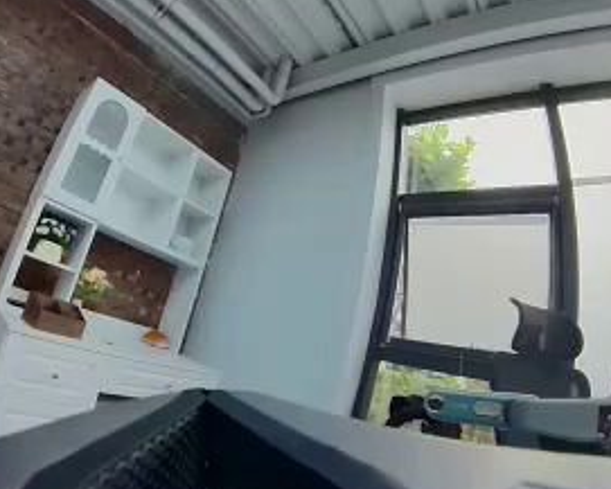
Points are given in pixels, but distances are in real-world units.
What's the straight distance from point 43,190 over to point 34,217? -> 0.4 ft
I want to know how far point 43,190 is from the camera. -> 3.7 ft
How far away from the viewer does point 429,226 sit? -> 6.9 ft
